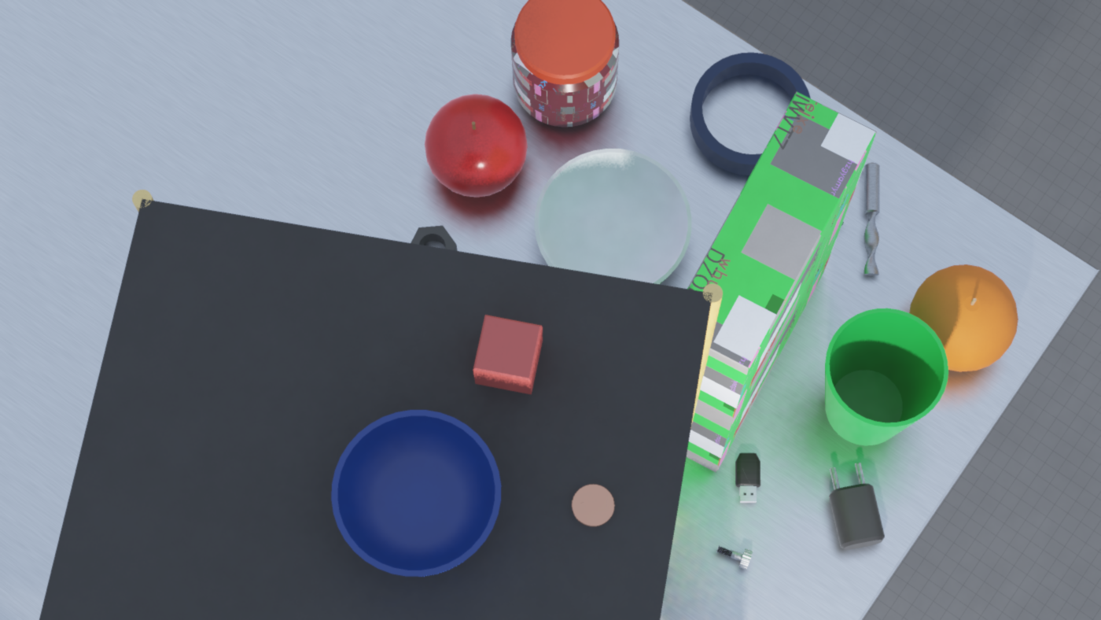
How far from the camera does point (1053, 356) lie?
235.3cm

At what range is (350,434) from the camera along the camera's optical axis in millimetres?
1082

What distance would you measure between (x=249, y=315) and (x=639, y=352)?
200mm

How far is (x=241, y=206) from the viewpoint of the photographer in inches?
65.39

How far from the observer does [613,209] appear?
65.11 inches

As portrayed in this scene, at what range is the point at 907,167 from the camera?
5.467ft

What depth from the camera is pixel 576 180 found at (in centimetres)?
164.7

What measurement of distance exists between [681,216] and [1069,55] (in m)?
0.98

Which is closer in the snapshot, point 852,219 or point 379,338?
point 379,338

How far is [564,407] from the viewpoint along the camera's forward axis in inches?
42.72

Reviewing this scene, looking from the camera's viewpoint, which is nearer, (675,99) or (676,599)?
(676,599)

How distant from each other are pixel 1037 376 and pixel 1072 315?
81 millimetres

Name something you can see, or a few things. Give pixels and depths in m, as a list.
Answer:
- box (772,261): 1.336 m
- jar (565,60): 1.591 m

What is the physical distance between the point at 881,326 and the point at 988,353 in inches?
3.50

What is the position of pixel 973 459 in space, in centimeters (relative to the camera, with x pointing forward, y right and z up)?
(232.1, 45.7, -16.2)

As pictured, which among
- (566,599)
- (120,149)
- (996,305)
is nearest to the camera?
(566,599)

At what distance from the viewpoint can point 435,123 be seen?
1.62 metres

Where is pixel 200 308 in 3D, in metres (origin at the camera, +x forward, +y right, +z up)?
(1.101, -0.179, 0.001)
